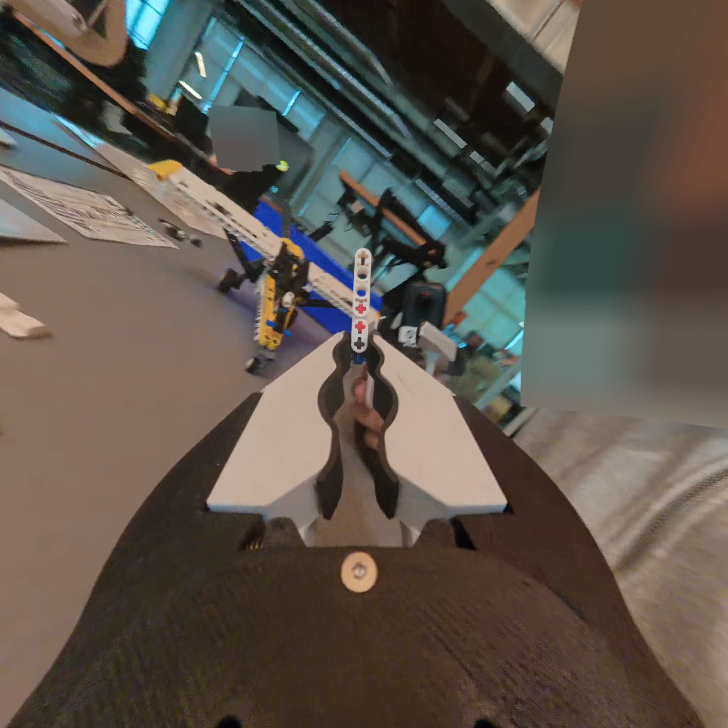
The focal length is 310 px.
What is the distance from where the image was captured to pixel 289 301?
0.287 m

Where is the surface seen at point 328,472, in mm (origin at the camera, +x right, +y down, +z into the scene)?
(-8, 25, 71)

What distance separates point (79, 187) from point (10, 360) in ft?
1.094

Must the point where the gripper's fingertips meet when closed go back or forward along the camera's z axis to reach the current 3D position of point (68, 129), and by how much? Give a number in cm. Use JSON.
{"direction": "forward", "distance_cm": 35.8}

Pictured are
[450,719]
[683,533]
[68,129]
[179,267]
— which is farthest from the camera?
[68,129]

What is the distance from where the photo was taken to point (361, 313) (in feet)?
0.457

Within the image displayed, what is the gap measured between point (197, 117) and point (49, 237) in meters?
4.119

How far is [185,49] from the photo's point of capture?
479.0cm

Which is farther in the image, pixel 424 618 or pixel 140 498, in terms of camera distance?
pixel 140 498

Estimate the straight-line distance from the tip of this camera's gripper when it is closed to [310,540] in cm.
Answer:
11.9

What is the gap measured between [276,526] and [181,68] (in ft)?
23.701

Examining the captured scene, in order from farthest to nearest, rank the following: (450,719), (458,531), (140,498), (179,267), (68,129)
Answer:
1. (68,129)
2. (179,267)
3. (140,498)
4. (458,531)
5. (450,719)

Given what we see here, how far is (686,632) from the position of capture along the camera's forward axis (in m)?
0.130

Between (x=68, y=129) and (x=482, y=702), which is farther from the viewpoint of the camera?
(x=68, y=129)

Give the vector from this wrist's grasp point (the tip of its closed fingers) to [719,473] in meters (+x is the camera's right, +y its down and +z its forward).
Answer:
(0.191, 0.073, 0.011)

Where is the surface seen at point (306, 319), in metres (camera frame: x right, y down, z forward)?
(-0.103, -0.079, 0.545)

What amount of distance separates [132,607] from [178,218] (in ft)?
2.066

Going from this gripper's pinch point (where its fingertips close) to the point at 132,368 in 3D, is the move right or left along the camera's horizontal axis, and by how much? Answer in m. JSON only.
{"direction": "left", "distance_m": 0.144}

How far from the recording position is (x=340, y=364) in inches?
4.41

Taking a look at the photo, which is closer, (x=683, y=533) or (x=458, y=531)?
(x=458, y=531)

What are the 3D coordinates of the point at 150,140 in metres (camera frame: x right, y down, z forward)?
(-1.363, -1.424, 1.949)

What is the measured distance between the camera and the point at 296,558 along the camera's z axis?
52 mm

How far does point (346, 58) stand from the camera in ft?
13.521

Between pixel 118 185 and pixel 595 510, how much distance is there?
674 millimetres

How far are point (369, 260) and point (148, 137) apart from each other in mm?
2643

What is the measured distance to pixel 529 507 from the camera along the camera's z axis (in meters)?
0.064

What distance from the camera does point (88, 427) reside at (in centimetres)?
14.4
